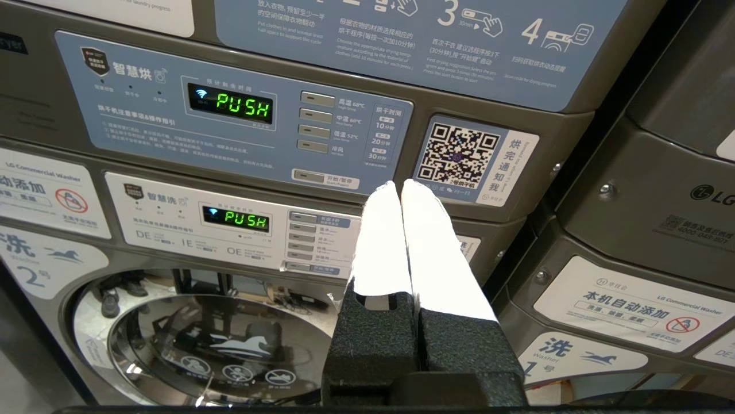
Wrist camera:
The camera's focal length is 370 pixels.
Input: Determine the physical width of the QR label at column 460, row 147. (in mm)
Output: 63
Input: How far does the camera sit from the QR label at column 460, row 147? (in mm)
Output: 340
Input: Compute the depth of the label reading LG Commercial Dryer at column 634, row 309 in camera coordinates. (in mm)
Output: 436
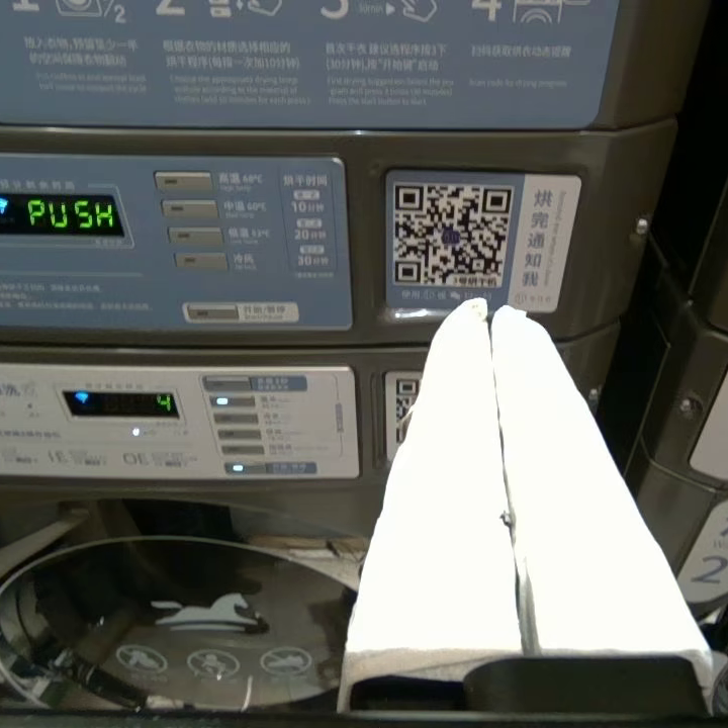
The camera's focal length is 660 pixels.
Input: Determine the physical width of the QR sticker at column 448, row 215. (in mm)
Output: 61
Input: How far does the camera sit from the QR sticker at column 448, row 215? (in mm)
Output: 345
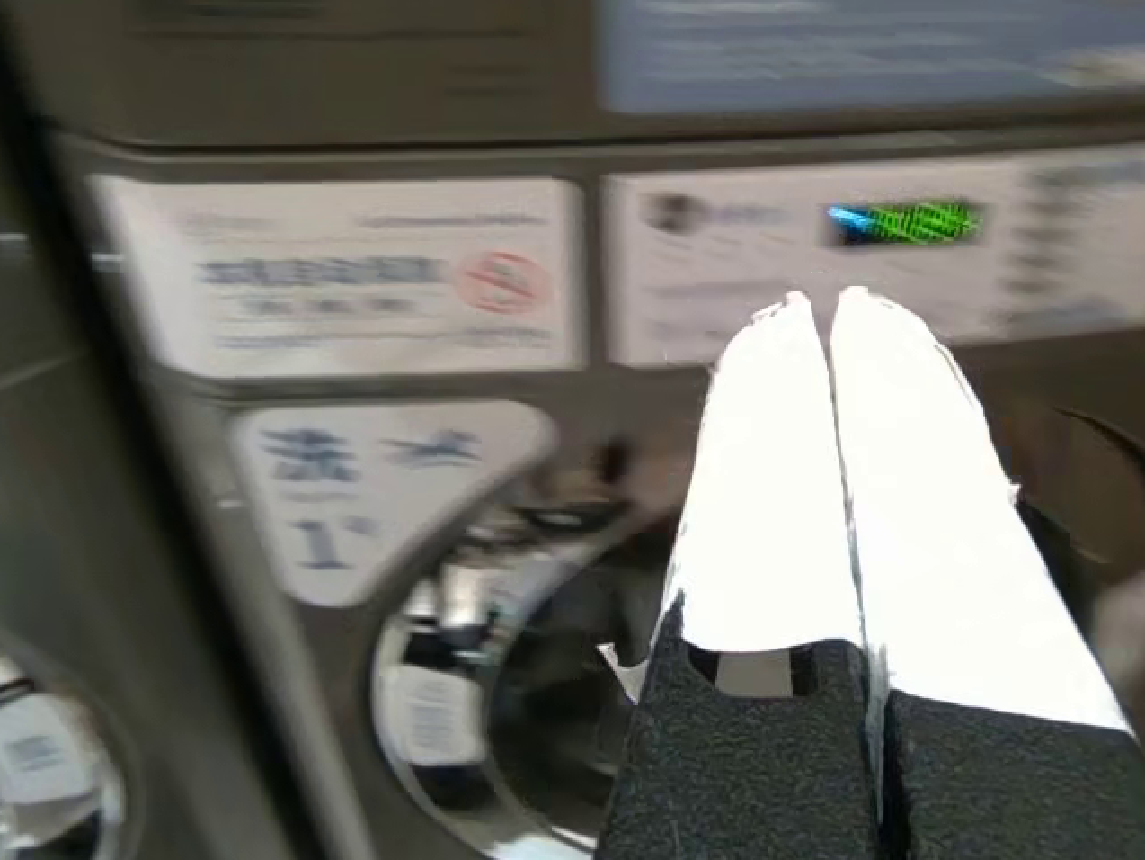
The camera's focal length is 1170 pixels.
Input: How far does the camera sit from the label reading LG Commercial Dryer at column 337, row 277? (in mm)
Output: 517
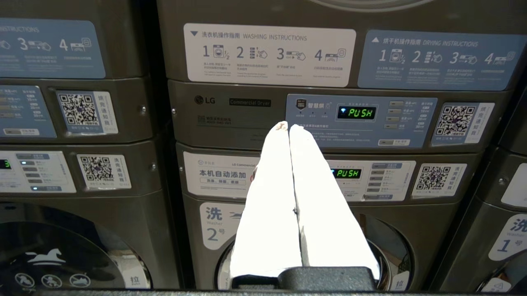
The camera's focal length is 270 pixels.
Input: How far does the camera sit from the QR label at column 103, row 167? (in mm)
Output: 573
